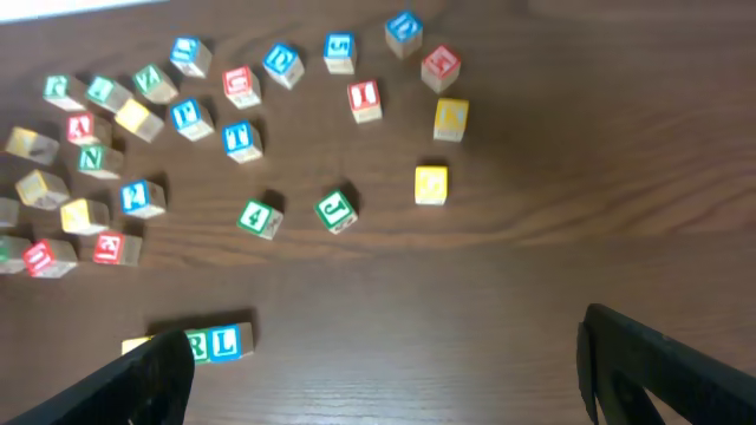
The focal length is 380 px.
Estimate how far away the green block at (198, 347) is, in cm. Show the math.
Actual size ~ 3.1 cm
Endpoints: (196, 330), (201, 363)
Size in the image = sqrt((201 - 196)**2 + (363 - 330)**2) = 33 px
Depth = focal length * actual size / size in the image = 380 * 3.1 / 33 = 35.7 cm
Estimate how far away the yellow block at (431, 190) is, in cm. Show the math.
Actual size ~ 3.6 cm
Endpoints: (431, 167), (431, 203)
Size in the image = 203 - 167 = 36 px
Depth = focal length * actual size / size in the image = 380 * 3.6 / 36 = 38.0 cm
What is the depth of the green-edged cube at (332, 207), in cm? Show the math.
Actual size ~ 3.5 cm
Endpoints: (325, 197), (345, 226)
Size in the image = sqrt((345 - 325)**2 + (226 - 197)**2) = 35 px
Depth = focal length * actual size / size in the image = 380 * 3.5 / 35 = 38.0 cm
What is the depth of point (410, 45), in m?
0.423
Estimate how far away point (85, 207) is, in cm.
40.8
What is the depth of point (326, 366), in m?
0.375
